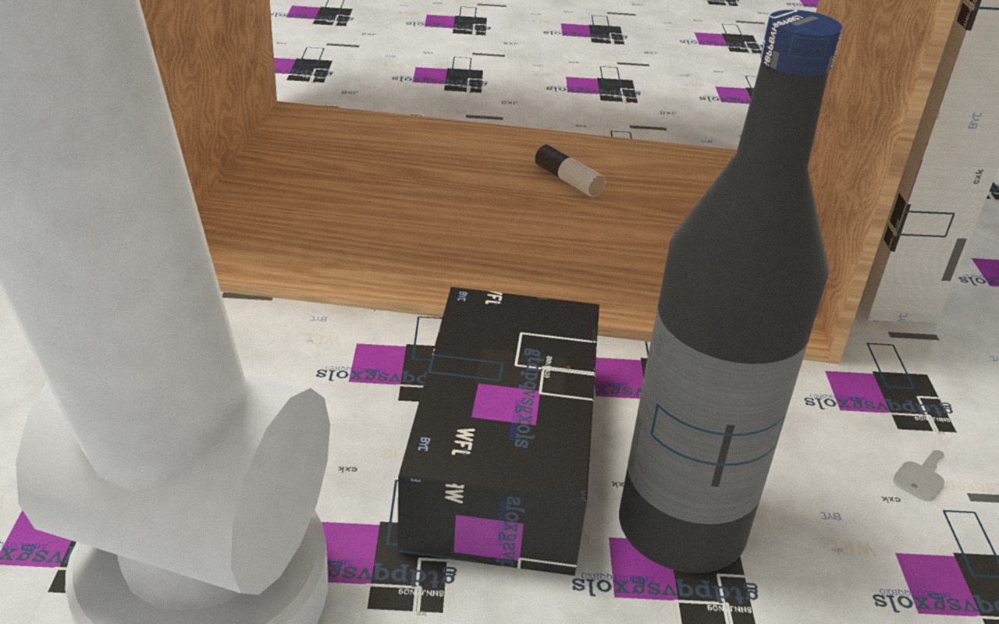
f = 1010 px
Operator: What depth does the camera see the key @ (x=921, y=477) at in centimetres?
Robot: 63.3
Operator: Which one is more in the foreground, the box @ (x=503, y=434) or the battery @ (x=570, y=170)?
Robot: box
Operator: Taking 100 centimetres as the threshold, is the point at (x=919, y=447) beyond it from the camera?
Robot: No.
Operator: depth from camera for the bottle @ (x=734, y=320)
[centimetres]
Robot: 46.3
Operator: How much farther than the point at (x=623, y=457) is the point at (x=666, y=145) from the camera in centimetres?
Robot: 34.1
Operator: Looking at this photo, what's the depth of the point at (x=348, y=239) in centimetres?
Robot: 80.6
